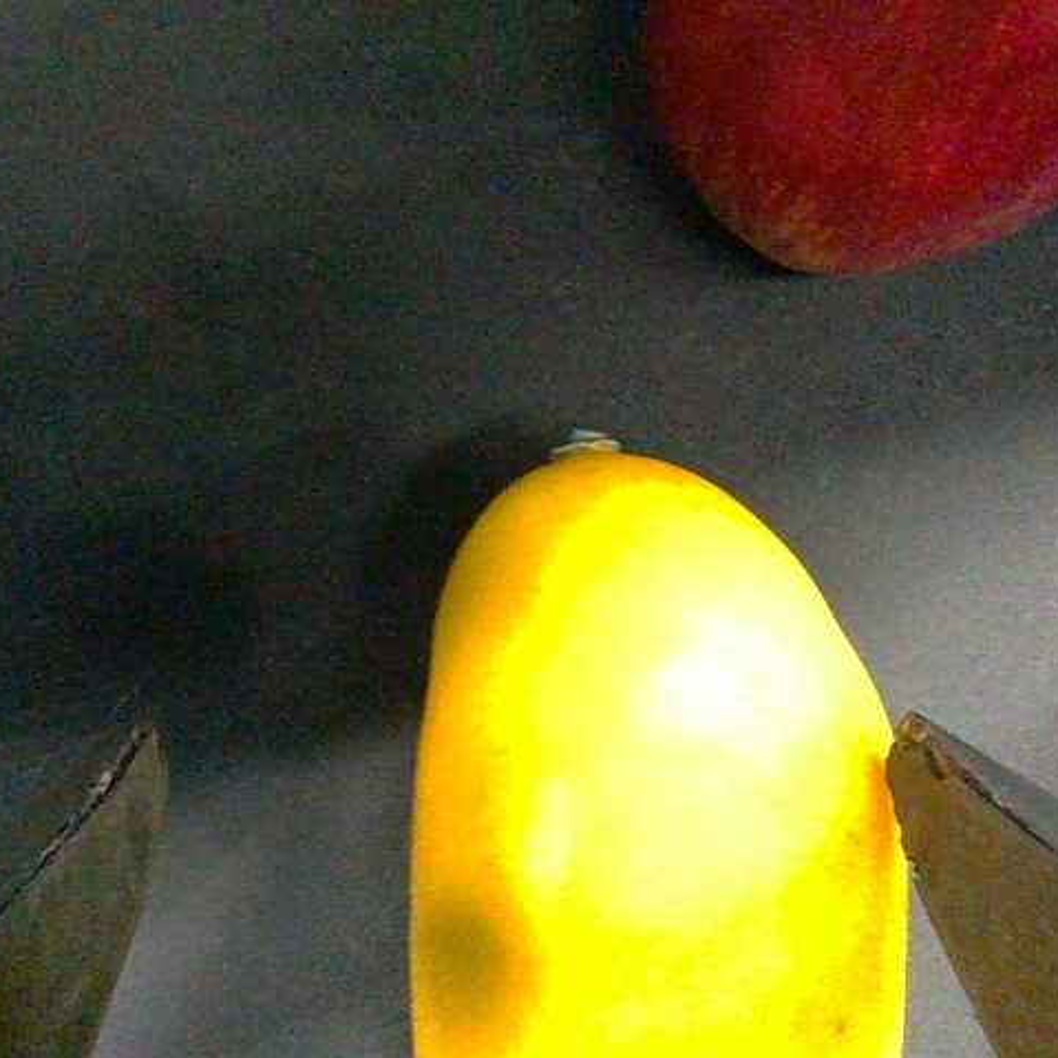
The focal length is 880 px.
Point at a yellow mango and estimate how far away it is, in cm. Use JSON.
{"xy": [657, 774], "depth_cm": 8.9}
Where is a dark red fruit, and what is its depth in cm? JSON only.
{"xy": [877, 113], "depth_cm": 10.6}
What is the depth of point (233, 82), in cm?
16.2
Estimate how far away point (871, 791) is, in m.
0.095
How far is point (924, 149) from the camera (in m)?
0.107
